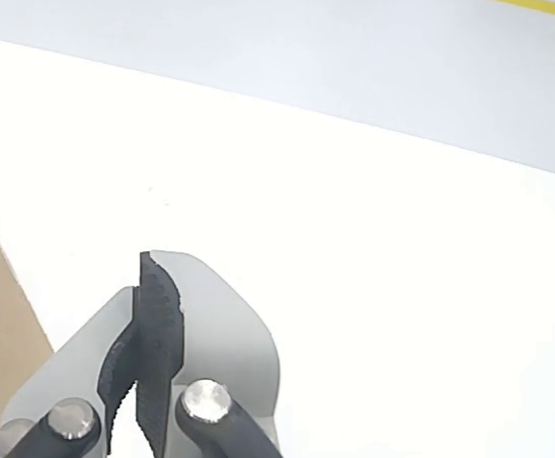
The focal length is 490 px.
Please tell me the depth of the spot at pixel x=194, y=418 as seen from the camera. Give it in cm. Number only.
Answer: 8.0
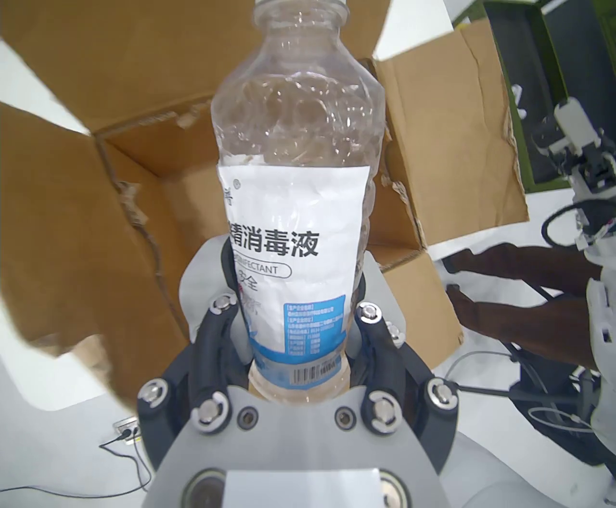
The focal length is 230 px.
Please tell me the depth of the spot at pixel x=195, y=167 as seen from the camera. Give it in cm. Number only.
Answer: 35.5
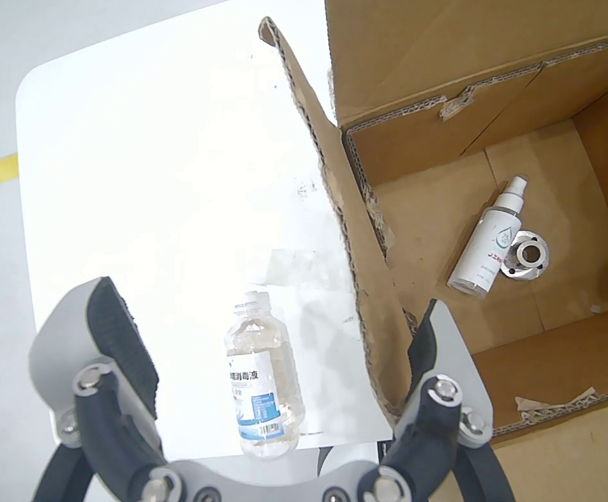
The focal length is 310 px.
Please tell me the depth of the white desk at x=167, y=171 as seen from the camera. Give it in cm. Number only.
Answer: 39.9
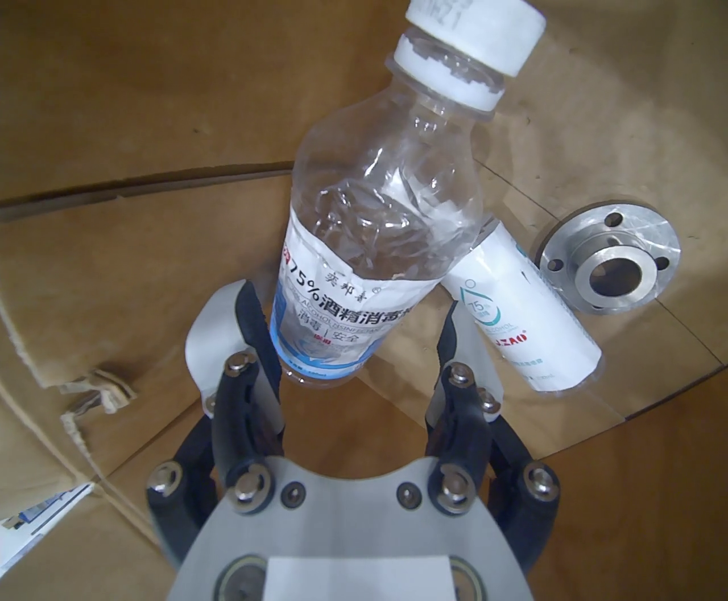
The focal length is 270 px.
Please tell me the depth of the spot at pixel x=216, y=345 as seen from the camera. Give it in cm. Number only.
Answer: 9.7
